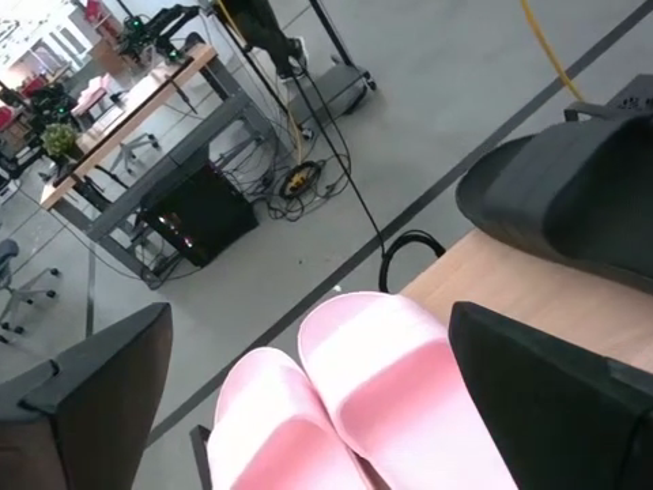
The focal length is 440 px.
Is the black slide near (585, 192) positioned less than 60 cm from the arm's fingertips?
yes
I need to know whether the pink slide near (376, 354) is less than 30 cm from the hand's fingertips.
yes
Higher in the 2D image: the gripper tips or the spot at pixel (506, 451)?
the gripper tips
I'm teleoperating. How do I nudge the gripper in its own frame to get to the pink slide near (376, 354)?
5.2 cm right, 10.0 cm down, 13.8 cm forward
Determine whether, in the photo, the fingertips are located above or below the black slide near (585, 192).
below
